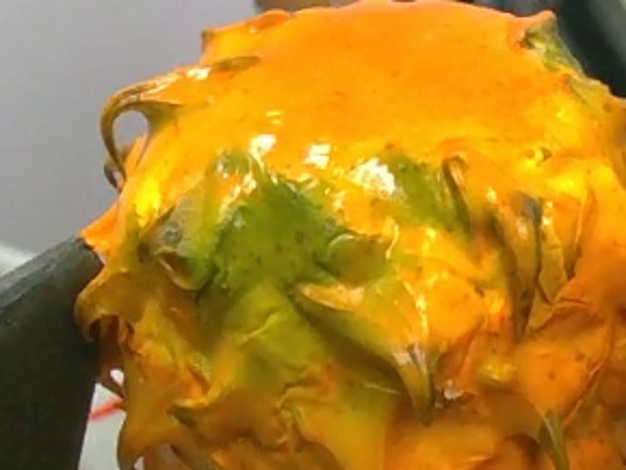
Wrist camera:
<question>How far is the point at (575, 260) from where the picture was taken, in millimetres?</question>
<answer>Around 117 mm.</answer>
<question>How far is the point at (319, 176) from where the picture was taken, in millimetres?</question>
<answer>Around 115 mm.</answer>
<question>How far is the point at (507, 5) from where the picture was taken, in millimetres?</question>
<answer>Around 248 mm.</answer>
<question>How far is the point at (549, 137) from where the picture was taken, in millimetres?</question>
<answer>Around 124 mm.</answer>
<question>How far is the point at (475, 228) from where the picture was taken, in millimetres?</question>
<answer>Around 113 mm.</answer>
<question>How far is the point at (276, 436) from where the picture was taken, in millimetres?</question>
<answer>Around 120 mm.</answer>
